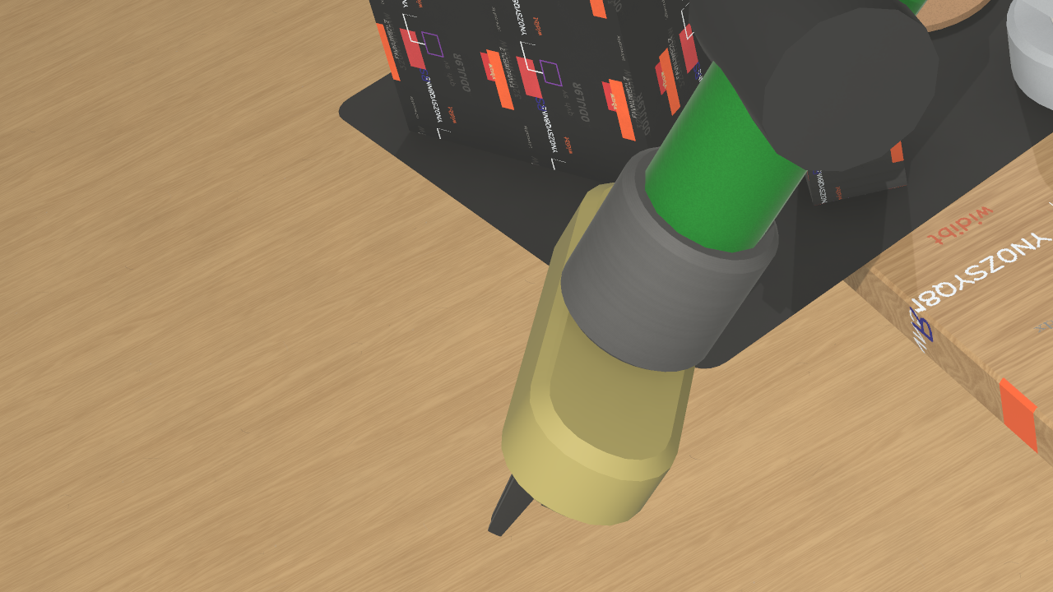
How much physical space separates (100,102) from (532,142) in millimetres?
1519

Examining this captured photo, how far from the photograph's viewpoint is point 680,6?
4.066ft

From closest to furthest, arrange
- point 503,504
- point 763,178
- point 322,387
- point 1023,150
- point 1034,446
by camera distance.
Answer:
point 763,178 → point 503,504 → point 1034,446 → point 1023,150 → point 322,387

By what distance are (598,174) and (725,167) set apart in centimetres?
53.4

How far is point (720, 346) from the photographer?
117.8 cm

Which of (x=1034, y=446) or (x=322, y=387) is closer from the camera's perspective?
(x=1034, y=446)

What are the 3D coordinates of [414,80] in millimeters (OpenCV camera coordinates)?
(-59, -113, 1323)

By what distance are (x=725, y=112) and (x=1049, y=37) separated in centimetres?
54.1

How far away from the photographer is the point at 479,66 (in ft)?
4.209

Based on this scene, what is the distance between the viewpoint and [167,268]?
2494 millimetres

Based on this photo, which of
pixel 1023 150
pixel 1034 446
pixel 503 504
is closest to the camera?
pixel 503 504

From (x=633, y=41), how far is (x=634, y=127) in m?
0.049

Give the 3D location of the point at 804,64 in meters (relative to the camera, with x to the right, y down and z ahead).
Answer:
(0.078, -0.065, 0.709)

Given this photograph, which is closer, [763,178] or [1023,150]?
[763,178]

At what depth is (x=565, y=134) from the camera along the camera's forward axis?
1278 mm

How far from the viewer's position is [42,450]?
7.639 ft

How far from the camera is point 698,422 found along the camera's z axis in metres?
2.173

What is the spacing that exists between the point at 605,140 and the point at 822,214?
0.116 meters

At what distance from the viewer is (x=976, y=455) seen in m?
2.074

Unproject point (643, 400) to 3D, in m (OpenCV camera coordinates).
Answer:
(0.037, 0.033, 0.793)

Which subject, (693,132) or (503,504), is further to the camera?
(503,504)

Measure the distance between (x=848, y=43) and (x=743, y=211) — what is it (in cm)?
7.4

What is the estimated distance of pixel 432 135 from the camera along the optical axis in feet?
4.417
